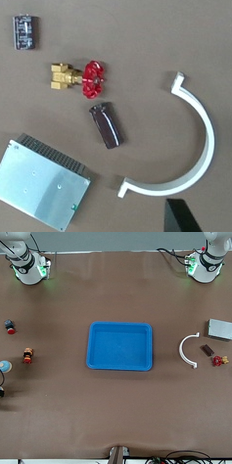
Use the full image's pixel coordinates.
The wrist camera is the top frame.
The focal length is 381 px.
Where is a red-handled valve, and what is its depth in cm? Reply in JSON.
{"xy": [79, 77], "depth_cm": 52.6}
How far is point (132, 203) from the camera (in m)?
0.572
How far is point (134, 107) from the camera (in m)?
0.544
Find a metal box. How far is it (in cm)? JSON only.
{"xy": [40, 184], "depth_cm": 55.4}
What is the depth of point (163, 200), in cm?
56.2
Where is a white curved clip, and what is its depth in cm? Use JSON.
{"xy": [210, 143], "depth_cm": 50.8}
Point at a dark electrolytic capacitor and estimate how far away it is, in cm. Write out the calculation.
Pixel: (103, 125)
Edges: (98, 104), (118, 146)
Size in pixels = √((118 − 98)² + (146 − 104)²) = 47 px
True size ≈ 6.5 cm
Depth = focal length × true size ÷ size in pixels = 381 × 6.5 ÷ 47 = 52.7 cm
